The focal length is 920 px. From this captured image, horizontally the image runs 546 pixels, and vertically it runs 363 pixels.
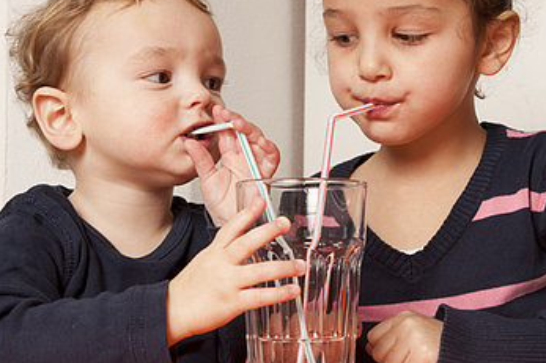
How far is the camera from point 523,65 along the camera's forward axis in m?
2.05

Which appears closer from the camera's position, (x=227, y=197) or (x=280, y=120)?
(x=227, y=197)

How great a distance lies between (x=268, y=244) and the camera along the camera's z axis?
731mm

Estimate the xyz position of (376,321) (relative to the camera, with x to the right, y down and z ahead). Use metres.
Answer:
(0.14, 0.19, 1.23)

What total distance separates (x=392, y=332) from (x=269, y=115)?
4.00 ft

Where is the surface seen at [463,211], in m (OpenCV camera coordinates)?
(0.26, 0.04, 1.22)

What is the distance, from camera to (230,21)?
1874 millimetres

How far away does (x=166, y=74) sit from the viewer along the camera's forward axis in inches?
43.7

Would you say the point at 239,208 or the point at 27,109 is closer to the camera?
the point at 239,208

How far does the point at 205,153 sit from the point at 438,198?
38 cm

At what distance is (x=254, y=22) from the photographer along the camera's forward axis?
199 cm

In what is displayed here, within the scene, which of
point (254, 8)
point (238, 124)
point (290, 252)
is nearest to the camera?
point (290, 252)

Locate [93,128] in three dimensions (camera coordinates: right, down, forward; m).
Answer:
(-0.22, -0.07, 1.13)

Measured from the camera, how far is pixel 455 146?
131 centimetres

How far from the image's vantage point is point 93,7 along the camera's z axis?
1147mm

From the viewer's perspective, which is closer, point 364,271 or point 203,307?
point 203,307

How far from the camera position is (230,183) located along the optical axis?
110cm

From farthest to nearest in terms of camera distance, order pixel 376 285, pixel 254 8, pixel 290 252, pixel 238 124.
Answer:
pixel 254 8, pixel 376 285, pixel 238 124, pixel 290 252

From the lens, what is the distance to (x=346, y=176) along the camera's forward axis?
139 centimetres

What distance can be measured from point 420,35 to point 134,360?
1.95ft

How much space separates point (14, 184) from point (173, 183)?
1.37 feet

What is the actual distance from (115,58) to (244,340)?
37 centimetres

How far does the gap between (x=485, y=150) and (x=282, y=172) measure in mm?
984
